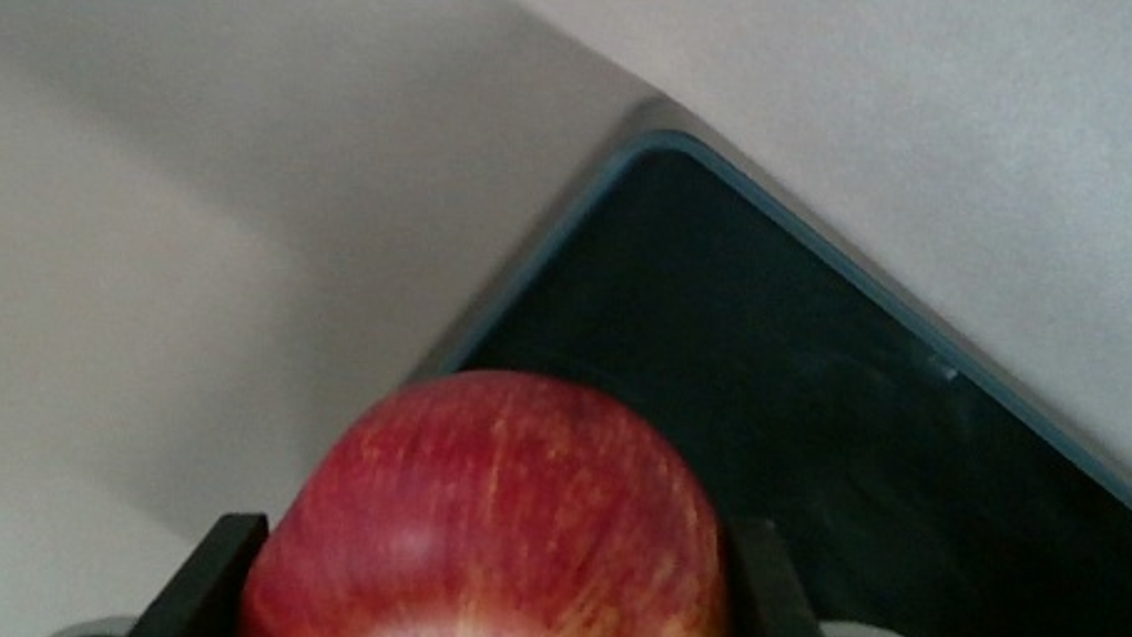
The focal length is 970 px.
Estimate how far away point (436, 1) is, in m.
0.313
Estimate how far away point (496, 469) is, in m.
0.123
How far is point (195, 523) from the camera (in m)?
0.382
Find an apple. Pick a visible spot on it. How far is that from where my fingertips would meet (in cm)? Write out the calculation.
Where the fingertips would meet: pixel (494, 586), depth ~ 16.4 cm
Apple: pixel (483, 620), depth ~ 11.5 cm
Ahead = object depth - fingertip depth = 11.5 - 16.4 = -4.9 cm
Right of the fingertips ~ 0.2 cm
Down from the fingertips ~ -1.4 cm
Straight-line distance = sqrt(ahead**2 + right**2 + down**2) = sqrt((-4.9)**2 + 0.2**2 + (-1.4)**2) = 5.1 cm
